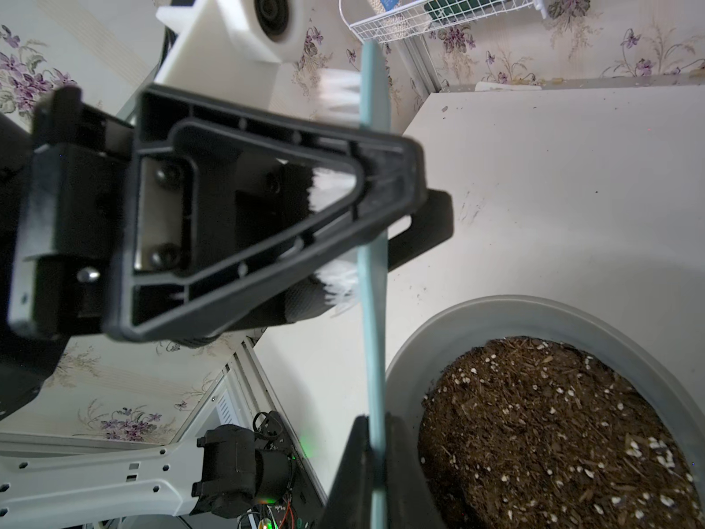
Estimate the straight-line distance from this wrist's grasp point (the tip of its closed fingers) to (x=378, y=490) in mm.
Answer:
22

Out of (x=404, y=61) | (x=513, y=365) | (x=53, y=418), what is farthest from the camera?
(x=404, y=61)

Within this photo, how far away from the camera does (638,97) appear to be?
385 millimetres

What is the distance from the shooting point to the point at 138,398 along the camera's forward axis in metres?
0.617

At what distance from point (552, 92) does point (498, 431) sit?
0.508 meters

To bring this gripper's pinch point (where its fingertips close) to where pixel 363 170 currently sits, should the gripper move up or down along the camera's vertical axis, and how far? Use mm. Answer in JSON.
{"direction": "up", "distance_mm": 70}

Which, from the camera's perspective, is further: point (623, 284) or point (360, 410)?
point (360, 410)

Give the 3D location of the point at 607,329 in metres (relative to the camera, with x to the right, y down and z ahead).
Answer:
(0.174, 0.041, 0.191)

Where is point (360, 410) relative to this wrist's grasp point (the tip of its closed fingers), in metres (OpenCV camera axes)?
(0.007, 0.146, 0.336)

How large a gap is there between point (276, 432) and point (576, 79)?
0.724 meters

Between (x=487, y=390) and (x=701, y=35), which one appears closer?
(x=487, y=390)

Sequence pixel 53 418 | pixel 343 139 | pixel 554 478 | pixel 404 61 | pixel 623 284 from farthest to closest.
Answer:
pixel 404 61
pixel 53 418
pixel 623 284
pixel 554 478
pixel 343 139

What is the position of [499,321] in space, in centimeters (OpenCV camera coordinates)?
(12.7, 4.5, 24.8)

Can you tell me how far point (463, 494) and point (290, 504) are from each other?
0.294m

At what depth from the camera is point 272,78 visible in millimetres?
110

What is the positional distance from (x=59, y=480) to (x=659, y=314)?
59.9cm

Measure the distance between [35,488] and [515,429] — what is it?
0.423 meters

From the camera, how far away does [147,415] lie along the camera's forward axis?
2.106 ft

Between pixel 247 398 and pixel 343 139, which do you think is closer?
pixel 343 139

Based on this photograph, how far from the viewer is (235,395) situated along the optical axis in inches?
24.14

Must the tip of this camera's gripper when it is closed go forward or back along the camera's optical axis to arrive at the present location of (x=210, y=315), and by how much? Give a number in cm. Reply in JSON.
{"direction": "back", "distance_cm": 1.7}

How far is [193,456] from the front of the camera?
0.356 meters

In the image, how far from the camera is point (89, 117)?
3.30 inches

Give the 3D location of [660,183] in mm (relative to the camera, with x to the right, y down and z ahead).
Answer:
(363, -89, 325)

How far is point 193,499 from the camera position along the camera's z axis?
33.2 centimetres

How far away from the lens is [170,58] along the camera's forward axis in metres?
0.088
